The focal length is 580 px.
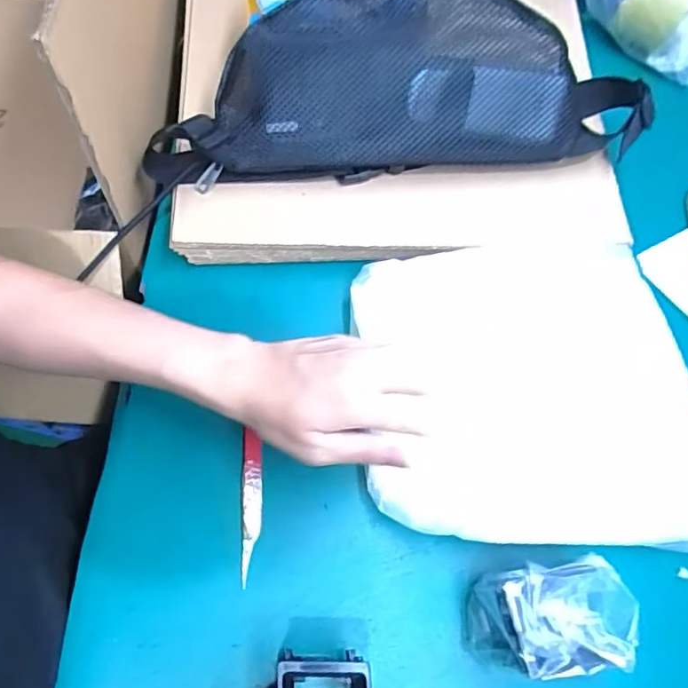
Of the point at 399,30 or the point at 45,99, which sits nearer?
the point at 399,30

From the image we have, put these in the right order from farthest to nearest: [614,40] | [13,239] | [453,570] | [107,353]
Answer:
[614,40] → [13,239] → [453,570] → [107,353]

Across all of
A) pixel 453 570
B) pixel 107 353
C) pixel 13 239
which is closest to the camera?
pixel 107 353

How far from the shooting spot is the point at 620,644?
0.371 m

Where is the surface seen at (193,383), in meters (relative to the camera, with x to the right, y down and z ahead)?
(-0.103, 0.027, 0.379)

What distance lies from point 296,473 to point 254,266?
186 mm

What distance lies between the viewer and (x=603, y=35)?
2.157 feet

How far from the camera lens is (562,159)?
53.5cm

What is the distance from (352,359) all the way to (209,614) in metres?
0.214

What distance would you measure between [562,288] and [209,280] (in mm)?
296

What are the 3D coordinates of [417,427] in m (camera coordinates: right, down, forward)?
(0.043, 0.054, 0.380)

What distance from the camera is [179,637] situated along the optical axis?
39.7 centimetres

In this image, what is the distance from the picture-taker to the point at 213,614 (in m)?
0.404

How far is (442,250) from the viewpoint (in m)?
0.498

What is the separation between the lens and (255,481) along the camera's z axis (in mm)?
438

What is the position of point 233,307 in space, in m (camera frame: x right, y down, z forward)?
(-0.104, -0.032, 0.519)

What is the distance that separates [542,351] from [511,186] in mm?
141

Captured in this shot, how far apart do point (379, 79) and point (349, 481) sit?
1.039 ft

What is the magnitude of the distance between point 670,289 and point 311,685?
436mm

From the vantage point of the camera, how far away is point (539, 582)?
37.6 cm

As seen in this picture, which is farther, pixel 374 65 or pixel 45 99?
pixel 45 99

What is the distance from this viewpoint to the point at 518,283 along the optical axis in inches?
19.98

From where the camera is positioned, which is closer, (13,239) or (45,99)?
(13,239)
